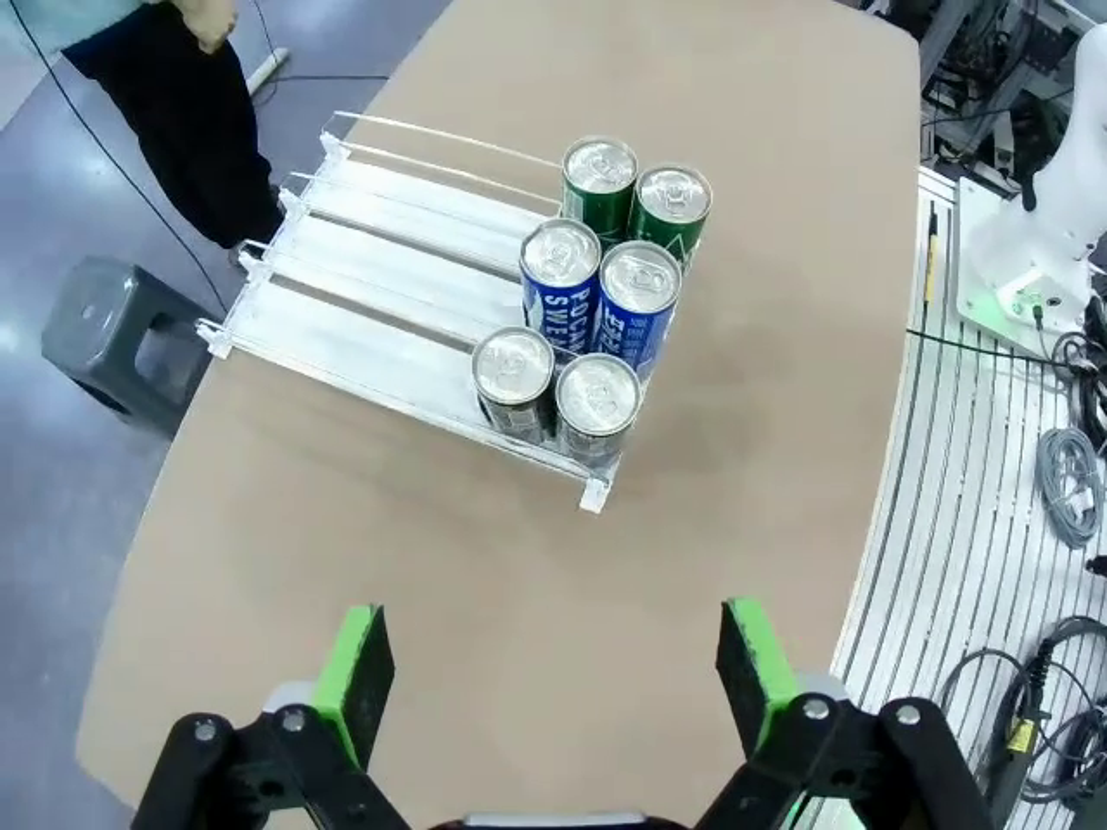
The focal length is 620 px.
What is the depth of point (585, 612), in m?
0.459
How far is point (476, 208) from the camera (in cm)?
55.0
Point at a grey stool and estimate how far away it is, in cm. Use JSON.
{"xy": [113, 301], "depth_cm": 107.4}
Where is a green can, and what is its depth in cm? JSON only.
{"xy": [597, 165], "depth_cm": 40.3}
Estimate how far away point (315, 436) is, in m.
0.496
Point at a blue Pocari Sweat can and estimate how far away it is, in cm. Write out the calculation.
Position in the image: (559, 258)
Opposite edges: (523, 284), (599, 287)
Apparent size = sqrt((599 - 523)^2 + (287 - 284)^2) = 76 px
True size ≈ 4.8 cm
Distance from the camera = focal length * true size / apparent size = 620 * 4.8 / 76 = 39.2 cm
